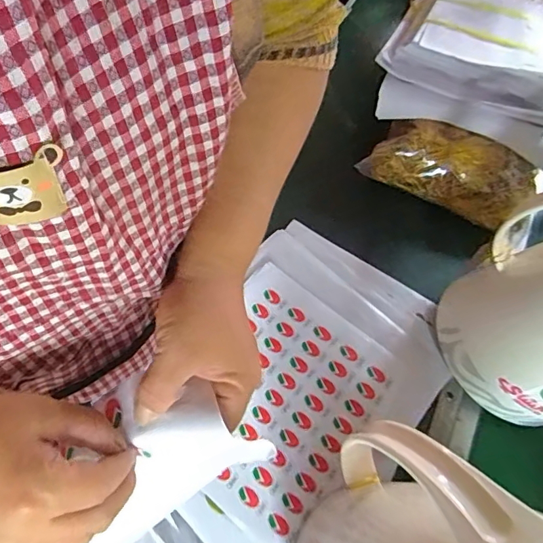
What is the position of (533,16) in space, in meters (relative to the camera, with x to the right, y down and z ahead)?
(0.347, -0.356, 0.704)

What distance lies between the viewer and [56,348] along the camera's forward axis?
0.288 meters

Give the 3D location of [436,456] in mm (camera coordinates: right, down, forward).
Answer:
(86, 101, 295)

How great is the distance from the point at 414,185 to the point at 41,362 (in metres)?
0.502

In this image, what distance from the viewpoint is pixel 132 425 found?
28.6 cm

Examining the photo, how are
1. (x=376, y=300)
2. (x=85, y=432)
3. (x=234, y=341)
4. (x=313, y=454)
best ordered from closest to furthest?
1. (x=85, y=432)
2. (x=234, y=341)
3. (x=313, y=454)
4. (x=376, y=300)

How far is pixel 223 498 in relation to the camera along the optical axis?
44.8cm

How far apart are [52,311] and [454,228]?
0.525 meters

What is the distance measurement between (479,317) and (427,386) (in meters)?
0.087

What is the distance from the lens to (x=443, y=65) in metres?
0.614

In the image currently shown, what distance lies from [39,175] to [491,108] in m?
0.582

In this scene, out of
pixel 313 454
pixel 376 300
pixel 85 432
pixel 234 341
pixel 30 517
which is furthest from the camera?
pixel 376 300

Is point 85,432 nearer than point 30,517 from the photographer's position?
No

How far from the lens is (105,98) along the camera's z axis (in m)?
0.182

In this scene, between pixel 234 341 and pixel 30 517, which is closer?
pixel 30 517

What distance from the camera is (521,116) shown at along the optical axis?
0.610 m

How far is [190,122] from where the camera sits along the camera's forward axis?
0.744 feet

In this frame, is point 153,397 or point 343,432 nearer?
point 153,397

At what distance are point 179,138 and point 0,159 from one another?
3.74 inches

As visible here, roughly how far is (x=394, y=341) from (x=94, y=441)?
14.76 inches

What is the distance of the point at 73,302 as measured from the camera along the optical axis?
10.04 inches

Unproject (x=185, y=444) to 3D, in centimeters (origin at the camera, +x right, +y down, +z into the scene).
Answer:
(-5.6, 10.6, 29.4)

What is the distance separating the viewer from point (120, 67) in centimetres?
17.9
